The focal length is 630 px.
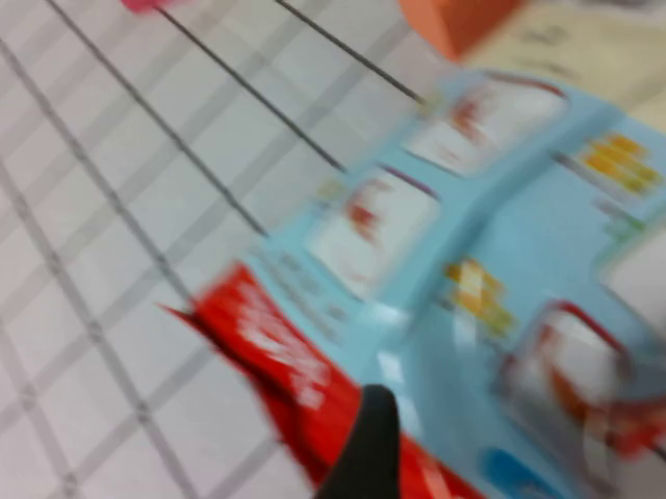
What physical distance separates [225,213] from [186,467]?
10.6cm

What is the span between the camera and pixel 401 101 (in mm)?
261

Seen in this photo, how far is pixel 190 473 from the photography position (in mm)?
237

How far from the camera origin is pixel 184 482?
0.236m

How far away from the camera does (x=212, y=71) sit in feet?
1.030

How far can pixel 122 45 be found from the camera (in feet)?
1.152

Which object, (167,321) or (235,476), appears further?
(167,321)

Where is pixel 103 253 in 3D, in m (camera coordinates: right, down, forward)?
(-0.106, -0.005, 0.297)

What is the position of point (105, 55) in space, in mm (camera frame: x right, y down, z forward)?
(-125, -115, 354)

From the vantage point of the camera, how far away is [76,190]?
32.1 centimetres

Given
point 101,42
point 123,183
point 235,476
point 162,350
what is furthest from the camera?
point 101,42

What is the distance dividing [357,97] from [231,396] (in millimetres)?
135

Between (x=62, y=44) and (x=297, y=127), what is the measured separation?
0.605ft

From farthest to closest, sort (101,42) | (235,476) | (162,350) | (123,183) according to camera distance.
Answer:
(101,42)
(123,183)
(162,350)
(235,476)

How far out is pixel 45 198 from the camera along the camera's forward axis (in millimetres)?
328

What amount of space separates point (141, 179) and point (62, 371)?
9.6 centimetres

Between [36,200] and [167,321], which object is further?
[36,200]

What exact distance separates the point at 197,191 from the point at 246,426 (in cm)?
11.2

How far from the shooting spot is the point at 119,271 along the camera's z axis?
0.947ft

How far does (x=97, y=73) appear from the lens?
0.350 metres

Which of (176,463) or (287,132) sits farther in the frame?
(287,132)

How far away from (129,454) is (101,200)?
0.127 meters

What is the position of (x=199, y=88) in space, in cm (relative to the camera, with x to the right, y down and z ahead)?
(-6.5, -8.6, 31.3)
